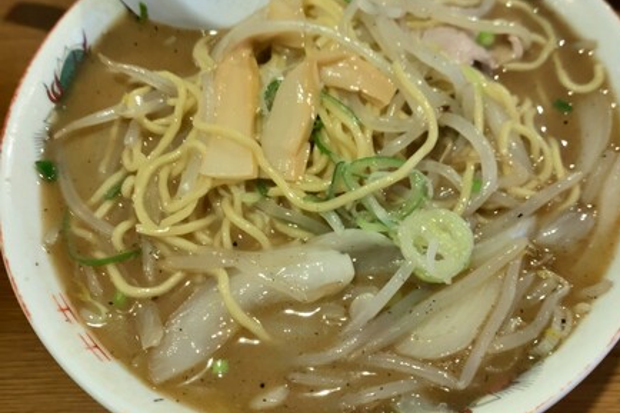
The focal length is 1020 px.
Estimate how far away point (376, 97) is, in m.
0.322
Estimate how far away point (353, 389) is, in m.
0.291
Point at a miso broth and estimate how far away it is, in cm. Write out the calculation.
Pixel: (250, 212)
Edges: (57, 255), (619, 126)
Span in pixels = √((619 − 57)² + (255 − 126)²) = 577 px
True span ≈ 18.0 cm
Depth = focal length × true span / span in pixels = 1020 × 18.0 / 577 = 31.8 cm
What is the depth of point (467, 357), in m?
0.294
